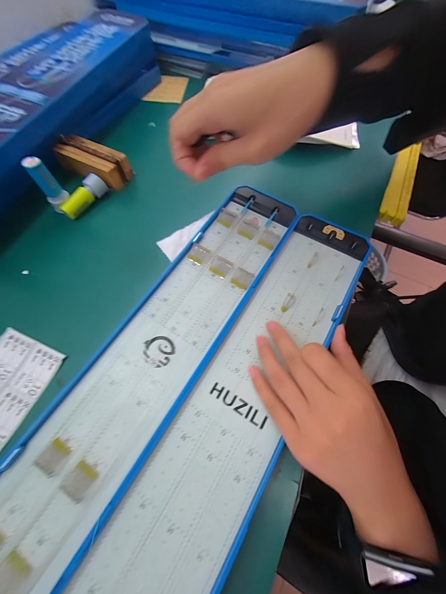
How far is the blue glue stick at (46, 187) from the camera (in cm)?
25.6
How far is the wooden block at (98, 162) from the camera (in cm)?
29.4
